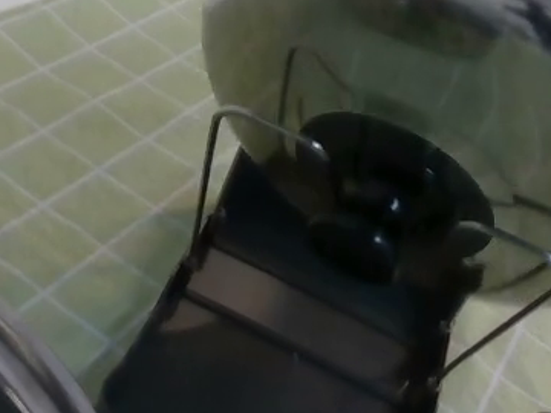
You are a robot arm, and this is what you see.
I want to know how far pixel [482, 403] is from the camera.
Roughly 53.1 cm.
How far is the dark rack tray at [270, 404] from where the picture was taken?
Around 44.7 cm.
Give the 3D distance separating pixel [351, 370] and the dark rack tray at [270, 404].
Just about 5.6 cm.
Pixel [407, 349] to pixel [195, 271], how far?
Estimated: 12.5 cm.
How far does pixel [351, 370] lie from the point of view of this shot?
48.2 cm, roughly.
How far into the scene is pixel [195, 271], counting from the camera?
It's roughly 50.3 cm from the lens.
